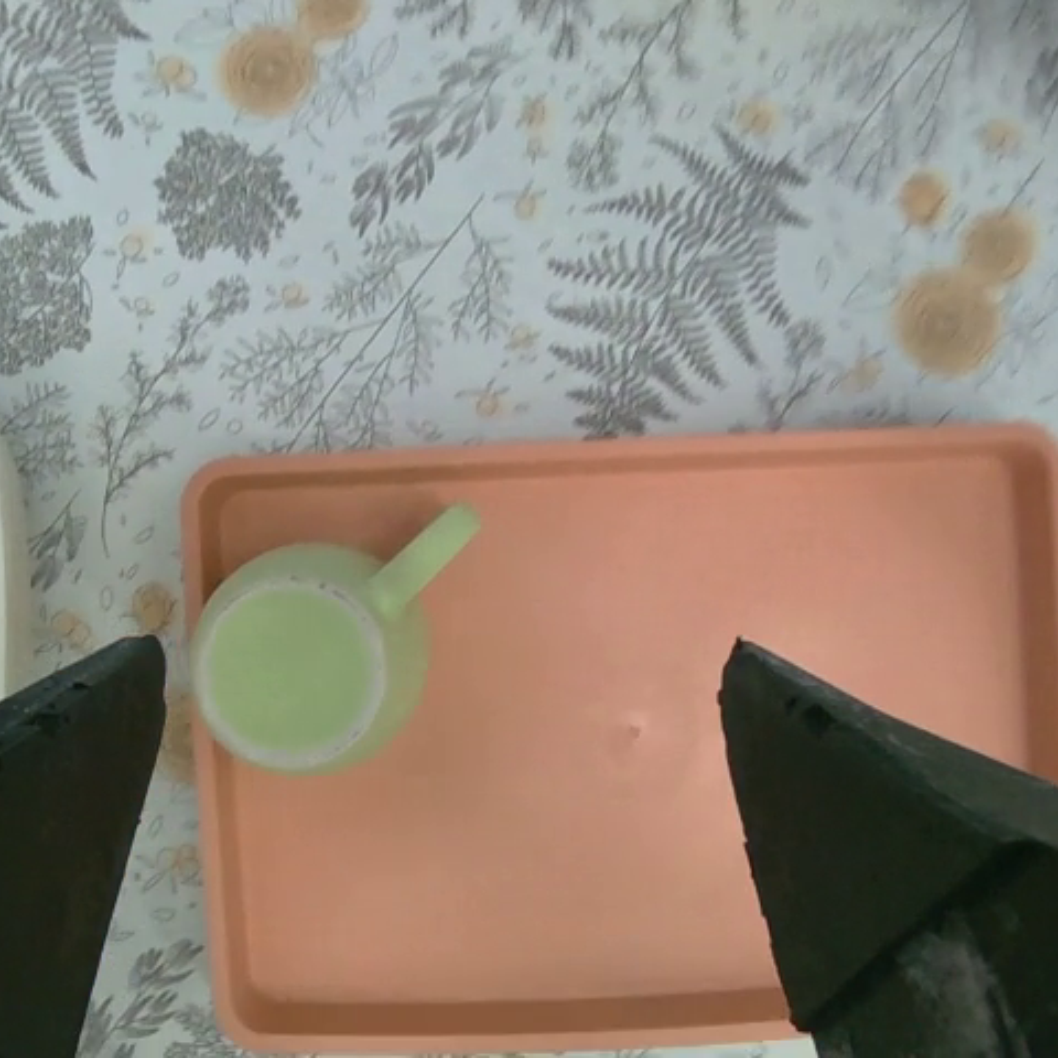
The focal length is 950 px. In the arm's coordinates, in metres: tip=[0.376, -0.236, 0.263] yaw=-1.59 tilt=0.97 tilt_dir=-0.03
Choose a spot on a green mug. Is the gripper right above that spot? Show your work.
Green mug: at (311, 622)
Going straight down, the gripper lands at: (441, 641)
Offset right in the image ≈ -0.037 m
Offset up in the image ≈ 0.006 m
Image right, in the arm's axes = (cos(yaw), sin(yaw)) = (cos(-1.59), sin(-1.59)) = (-0.019, -1.000)
Image up, in the arm's axes = (-sin(yaw), cos(yaw)) = (1.000, -0.019)
Move = offset right · image right + offset up · image up = -0.037 · (-0.019, -1.000) + 0.006 · (1.000, -0.019) = (0.007, 0.037) m
Goal = tip + move = (0.376, -0.236) + (0.007, 0.037) = (0.383, -0.199) m
Distance to move = √(0.007² + 0.037²) = 0.038 m
Lined up (within 0.02 m)? 0.038 ≥ 0.02, so no
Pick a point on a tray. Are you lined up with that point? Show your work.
Tray: at (481, 893)
Going straight down, the gripper lands at: (441, 641)
Offset right in the image ≈ 0.016 m
Offset up in the image ≈ -0.101 m
Image right, in the arm's axes = (cos(yaw), sin(yaw)) = (cos(-1.59), sin(-1.59)) = (-0.019, -1.000)
Image up, in the arm's axes = (-sin(yaw), cos(yaw)) = (1.000, -0.019)
Move = offset right · image right + offset up · image up = 0.016 · (-0.019, -1.000) + (-0.101) · (1.000, -0.019) = (-0.101, -0.014) m
Goal = tip + move = (0.376, -0.236) + (-0.101, -0.014) = (0.275, -0.250) m
Distance to move = √((-0.101)² + (-0.014)²) = 0.102 m
Lined up (within 0.02 m)? 0.102 ≥ 0.02, so no
